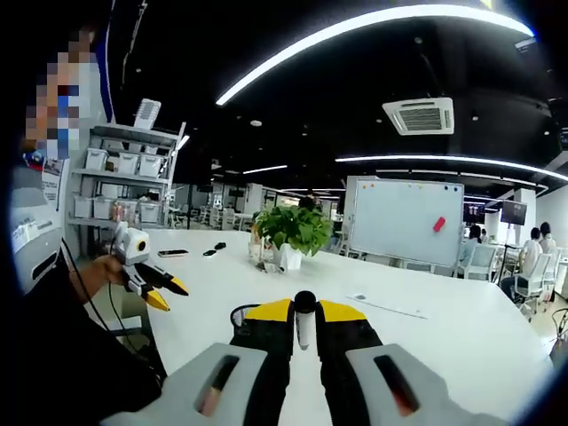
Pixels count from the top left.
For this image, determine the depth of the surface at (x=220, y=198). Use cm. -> 585.3 centimetres, roughly.
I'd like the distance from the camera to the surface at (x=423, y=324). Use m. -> 0.368 metres or so.
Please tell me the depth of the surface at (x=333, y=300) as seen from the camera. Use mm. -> That's 562 millimetres.
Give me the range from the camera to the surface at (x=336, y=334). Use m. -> Estimated at 0.070 metres.
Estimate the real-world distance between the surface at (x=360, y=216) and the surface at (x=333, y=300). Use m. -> It comes to 1.046 metres.
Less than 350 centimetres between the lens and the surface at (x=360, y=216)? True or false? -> True
